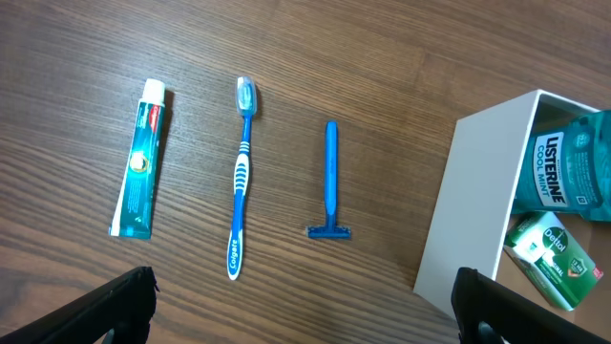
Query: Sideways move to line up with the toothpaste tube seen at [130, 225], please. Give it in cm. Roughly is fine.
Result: Left: 16 centimeters.
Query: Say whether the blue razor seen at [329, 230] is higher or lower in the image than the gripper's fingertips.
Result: Higher.
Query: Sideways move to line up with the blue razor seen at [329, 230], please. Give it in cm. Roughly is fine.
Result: Right: 2 centimeters.
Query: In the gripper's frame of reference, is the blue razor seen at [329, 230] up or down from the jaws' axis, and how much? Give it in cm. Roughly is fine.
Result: Down: 11 centimeters.
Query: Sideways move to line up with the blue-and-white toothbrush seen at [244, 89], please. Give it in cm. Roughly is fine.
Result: Left: 6 centimeters.
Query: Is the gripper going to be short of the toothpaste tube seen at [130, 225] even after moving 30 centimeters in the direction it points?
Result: No.
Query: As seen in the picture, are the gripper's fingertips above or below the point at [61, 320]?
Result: Above.
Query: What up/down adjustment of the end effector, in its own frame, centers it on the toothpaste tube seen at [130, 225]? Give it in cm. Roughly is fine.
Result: Down: 9 centimeters.
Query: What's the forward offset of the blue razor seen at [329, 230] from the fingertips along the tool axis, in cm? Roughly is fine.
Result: 17 centimeters.
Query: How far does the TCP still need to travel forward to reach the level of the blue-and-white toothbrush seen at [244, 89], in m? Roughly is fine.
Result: 0.22 meters.
